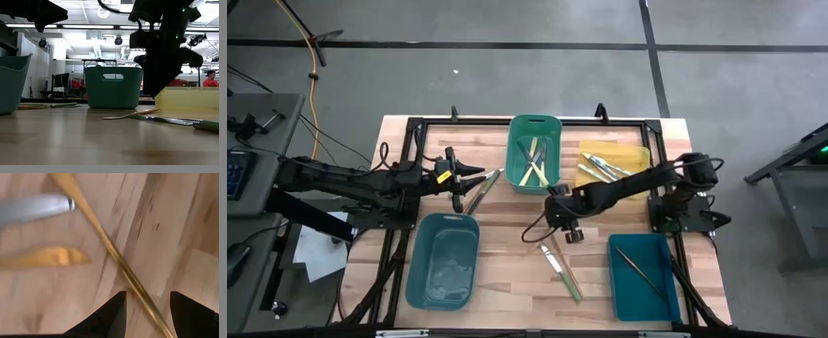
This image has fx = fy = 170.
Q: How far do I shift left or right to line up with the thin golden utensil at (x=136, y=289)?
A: Estimate: 9 mm to the left.
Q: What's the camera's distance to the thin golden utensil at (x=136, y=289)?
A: Maybe 147 mm.
